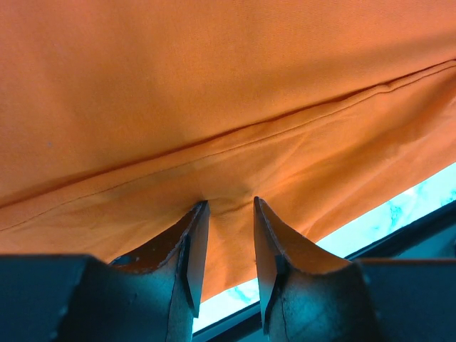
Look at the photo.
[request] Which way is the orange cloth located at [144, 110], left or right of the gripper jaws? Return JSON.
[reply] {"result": "left"}
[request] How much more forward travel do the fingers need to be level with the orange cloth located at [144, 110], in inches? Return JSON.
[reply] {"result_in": 0.5}
